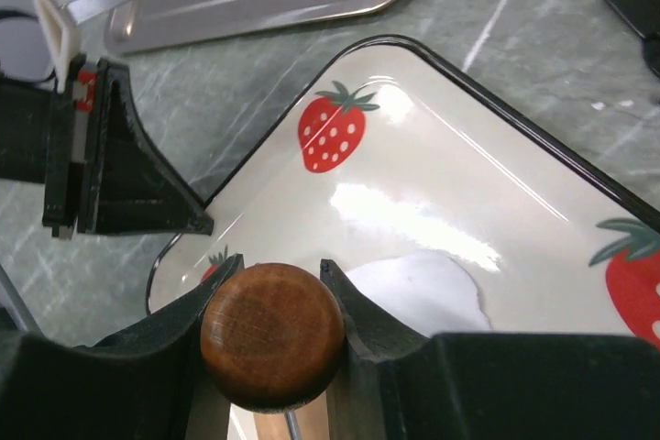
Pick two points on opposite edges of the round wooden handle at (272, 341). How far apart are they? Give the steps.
Physical size ≈ 3.0 cm
Edges: (272, 263), (272, 412)
Size in pixels = 412 − 263 = 149 px
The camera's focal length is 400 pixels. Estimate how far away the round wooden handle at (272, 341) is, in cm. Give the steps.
Depth = focal length × physical size ÷ size in pixels = 400 × 3.0 ÷ 149 = 8.1 cm
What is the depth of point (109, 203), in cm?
24.5
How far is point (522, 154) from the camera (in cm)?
19.6
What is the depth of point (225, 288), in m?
0.088
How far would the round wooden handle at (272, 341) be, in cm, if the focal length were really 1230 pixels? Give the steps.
Depth = focal length × physical size ÷ size in pixels = 1230 × 3.0 ÷ 149 = 24.8 cm
